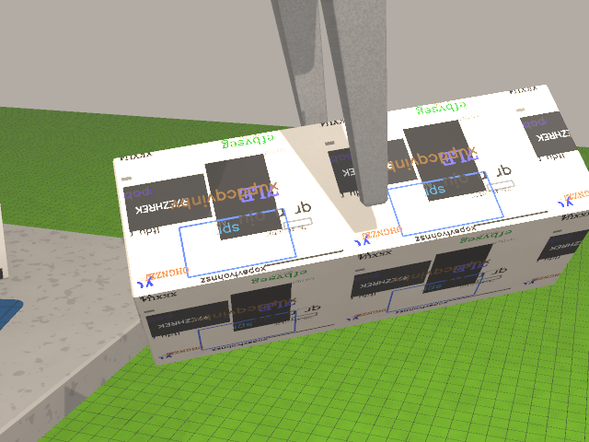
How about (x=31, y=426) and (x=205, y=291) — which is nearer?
(x=205, y=291)

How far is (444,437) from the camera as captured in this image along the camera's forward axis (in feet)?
6.294

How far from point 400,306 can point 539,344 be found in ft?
6.816

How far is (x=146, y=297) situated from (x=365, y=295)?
0.104 meters

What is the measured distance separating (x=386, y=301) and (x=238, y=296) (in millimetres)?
79

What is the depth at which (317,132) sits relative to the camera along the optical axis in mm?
382

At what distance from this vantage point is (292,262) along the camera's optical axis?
1.142 ft

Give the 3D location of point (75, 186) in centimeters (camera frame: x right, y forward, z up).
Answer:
(-102.5, 394.0, 16.1)

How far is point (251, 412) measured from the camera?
79.64 inches

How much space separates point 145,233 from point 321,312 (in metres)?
0.093

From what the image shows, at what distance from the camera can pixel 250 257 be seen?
0.349m

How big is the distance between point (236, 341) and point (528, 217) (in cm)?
14.6

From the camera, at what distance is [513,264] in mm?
397

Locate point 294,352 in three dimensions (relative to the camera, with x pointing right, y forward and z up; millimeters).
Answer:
(1, 2325, -361)

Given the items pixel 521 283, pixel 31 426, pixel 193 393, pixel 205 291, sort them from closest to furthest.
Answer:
pixel 205 291 → pixel 521 283 → pixel 31 426 → pixel 193 393

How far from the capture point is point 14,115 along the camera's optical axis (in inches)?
220.60

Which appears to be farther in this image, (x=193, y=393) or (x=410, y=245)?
(x=193, y=393)

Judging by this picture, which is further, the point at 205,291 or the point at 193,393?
the point at 193,393

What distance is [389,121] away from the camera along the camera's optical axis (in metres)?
0.386

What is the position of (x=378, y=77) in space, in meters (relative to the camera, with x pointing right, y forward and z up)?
(0.032, 0.320, 0.054)

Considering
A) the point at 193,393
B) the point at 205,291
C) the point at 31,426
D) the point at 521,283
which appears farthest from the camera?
the point at 193,393

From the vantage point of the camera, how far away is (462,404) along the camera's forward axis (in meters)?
2.057

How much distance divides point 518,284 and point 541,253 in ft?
0.101
